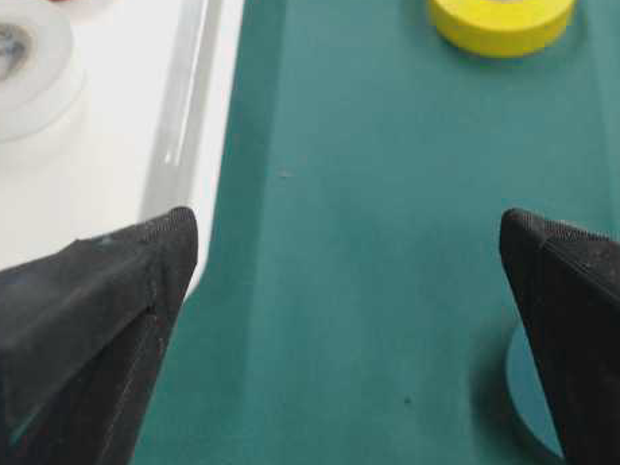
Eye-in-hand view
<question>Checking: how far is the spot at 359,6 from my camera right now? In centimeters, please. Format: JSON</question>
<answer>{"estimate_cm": 44.0}</answer>
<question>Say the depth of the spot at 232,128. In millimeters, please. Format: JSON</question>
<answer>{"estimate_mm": 406}</answer>
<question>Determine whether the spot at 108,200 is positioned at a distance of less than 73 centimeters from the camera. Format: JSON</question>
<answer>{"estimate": true}</answer>
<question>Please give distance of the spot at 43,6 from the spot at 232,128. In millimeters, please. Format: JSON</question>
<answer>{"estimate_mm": 113}</answer>
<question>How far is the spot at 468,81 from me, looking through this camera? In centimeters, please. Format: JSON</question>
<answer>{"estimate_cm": 41.2}</answer>
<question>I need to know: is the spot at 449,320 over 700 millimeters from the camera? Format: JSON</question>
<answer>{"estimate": false}</answer>
